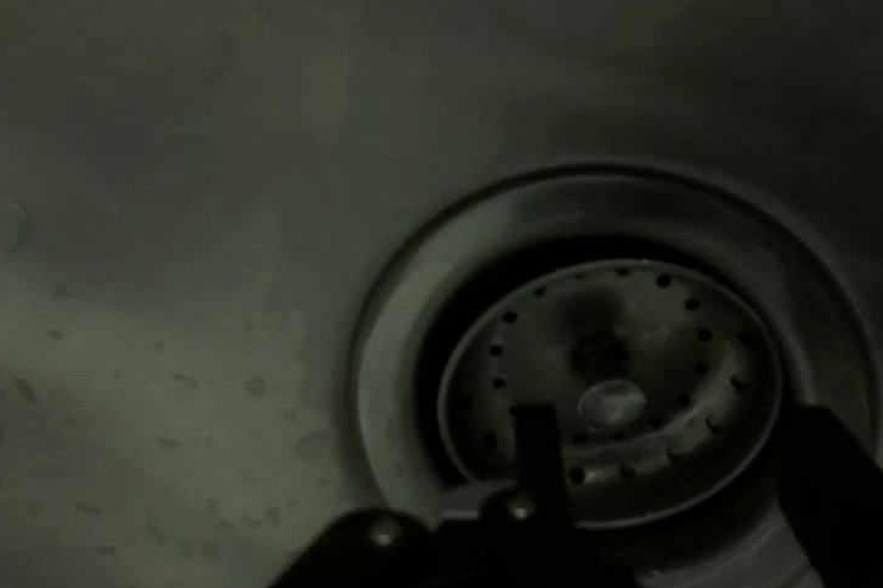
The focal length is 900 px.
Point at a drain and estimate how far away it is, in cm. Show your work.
Pixel: (620, 339)
Edges: (467, 326), (760, 448)
Size in pixels = sqrt((760 - 467)^2 + (448 - 326)^2) = 317 px
True size: about 7.4 cm
Distance = focal length * true size / size in pixels = 900 * 7.4 / 317 = 21.0 cm
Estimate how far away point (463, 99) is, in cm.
17.5
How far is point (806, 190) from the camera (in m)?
0.17
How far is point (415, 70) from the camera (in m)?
0.17
